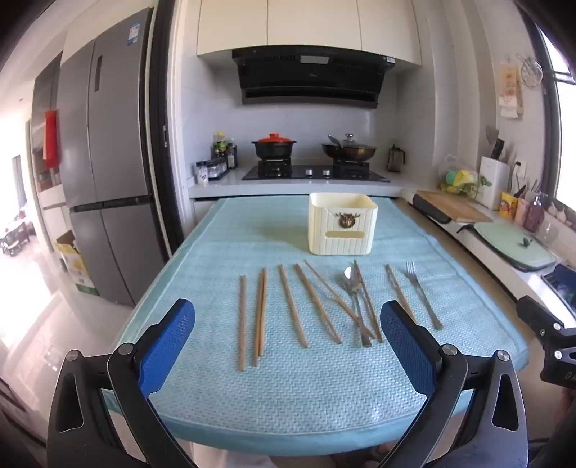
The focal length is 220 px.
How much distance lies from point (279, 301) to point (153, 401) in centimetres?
28.1

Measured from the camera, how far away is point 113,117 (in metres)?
0.720

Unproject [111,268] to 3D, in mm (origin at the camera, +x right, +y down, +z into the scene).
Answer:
(-1153, 197, 1125)

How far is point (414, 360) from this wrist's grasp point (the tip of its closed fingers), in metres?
0.082

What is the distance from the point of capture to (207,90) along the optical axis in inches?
41.64

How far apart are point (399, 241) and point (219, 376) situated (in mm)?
579

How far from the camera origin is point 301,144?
4.589 feet

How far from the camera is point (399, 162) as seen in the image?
128.3 cm

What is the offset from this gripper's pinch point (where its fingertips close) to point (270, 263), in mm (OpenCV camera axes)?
(-35, 23, 382)

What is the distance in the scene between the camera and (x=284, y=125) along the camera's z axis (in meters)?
1.340

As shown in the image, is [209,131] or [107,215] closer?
[107,215]

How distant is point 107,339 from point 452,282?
179.0 cm

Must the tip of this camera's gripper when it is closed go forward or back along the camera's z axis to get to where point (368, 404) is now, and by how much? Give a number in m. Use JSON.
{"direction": "forward", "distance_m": 0.079}

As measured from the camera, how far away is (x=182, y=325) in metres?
0.093

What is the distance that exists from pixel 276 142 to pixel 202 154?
415 mm

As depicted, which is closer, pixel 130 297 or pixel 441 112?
pixel 441 112

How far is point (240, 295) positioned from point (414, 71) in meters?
1.494

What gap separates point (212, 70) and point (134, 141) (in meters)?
0.727

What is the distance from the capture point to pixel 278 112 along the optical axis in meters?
1.296

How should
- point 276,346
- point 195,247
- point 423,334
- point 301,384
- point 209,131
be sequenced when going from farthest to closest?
point 209,131
point 195,247
point 276,346
point 301,384
point 423,334

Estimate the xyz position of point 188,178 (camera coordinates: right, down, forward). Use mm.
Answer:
(-466, -288, 961)

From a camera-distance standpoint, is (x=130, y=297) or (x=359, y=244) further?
(x=130, y=297)

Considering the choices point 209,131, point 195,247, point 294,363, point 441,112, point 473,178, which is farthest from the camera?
point 209,131

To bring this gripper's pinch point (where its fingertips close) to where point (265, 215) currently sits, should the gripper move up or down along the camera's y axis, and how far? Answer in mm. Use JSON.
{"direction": "up", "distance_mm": 115}

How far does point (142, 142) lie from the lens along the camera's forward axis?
0.788 metres

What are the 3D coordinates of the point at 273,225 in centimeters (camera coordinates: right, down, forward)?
(-4.0, -4.1, 69.8)

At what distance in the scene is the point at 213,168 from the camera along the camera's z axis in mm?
1043
